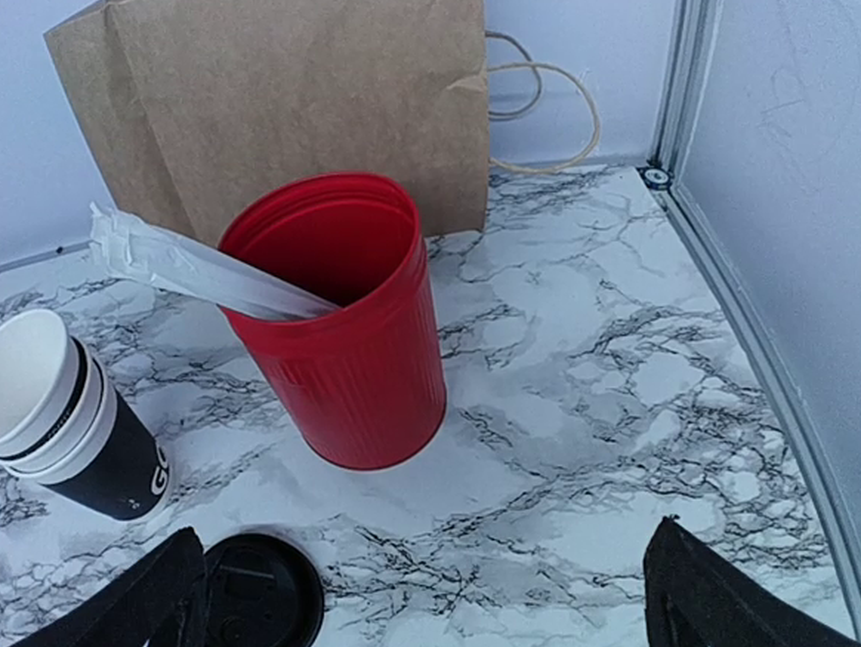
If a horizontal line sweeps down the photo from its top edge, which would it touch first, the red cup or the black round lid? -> the red cup
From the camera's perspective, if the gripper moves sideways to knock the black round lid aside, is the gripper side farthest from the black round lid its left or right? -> right
